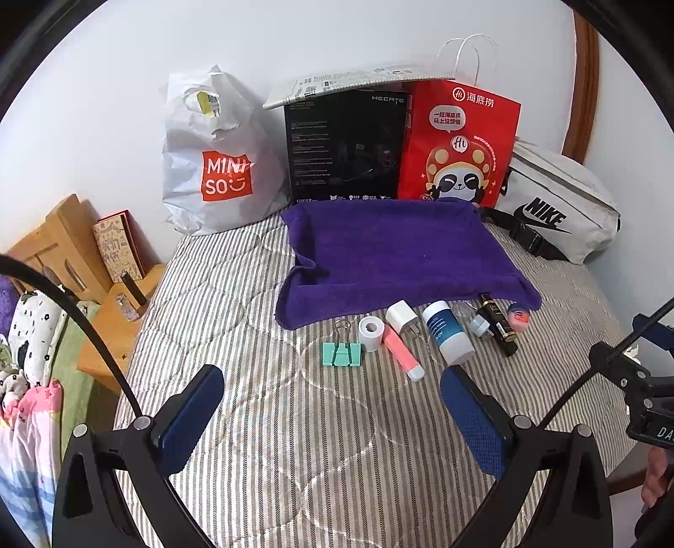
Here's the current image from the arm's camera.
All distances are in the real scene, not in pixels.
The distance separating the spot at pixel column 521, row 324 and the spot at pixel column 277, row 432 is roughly 334 millimeters.
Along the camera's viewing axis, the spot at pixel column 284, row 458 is 209 millimeters out.
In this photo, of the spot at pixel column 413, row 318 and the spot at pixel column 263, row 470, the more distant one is the spot at pixel column 413, row 318.
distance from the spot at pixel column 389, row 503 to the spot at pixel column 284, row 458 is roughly 110 millimeters
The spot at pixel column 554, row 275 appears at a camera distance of 368 millimeters.
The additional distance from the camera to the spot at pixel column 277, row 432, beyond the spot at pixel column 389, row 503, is 51 millimeters.
